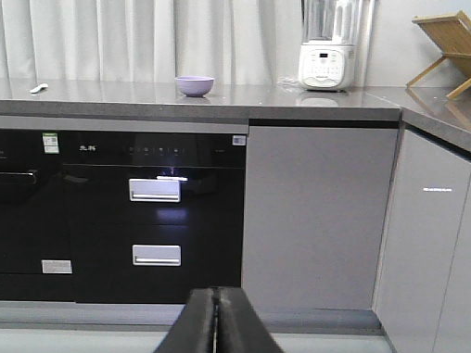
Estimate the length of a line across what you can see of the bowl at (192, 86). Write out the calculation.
True span: about 10.9 cm
Opposite edges: (178, 86), (211, 86)
Span in the image = 211 - 178 = 33 px
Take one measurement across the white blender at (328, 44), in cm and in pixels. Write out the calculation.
True span: about 19.1 cm
Opposite edges: (302, 42), (355, 46)
Span in the image = sqrt((355 - 302)^2 + (46 - 42)^2) = 53 px
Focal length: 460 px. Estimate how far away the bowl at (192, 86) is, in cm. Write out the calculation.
Depth = focal length * true span / span in the image = 460 * 10.9 / 33 = 151.9 cm
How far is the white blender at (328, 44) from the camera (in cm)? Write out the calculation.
Depth = focal length * true span / span in the image = 460 * 19.1 / 53 = 165.8 cm
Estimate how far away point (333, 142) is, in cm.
141.7
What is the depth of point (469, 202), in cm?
100.8
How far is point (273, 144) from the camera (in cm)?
142.5
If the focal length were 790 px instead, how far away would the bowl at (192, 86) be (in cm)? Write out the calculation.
Depth = focal length * true span / span in the image = 790 * 10.9 / 33 = 260.9 cm
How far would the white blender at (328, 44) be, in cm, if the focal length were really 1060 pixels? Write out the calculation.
Depth = focal length * true span / span in the image = 1060 * 19.1 / 53 = 382.0 cm
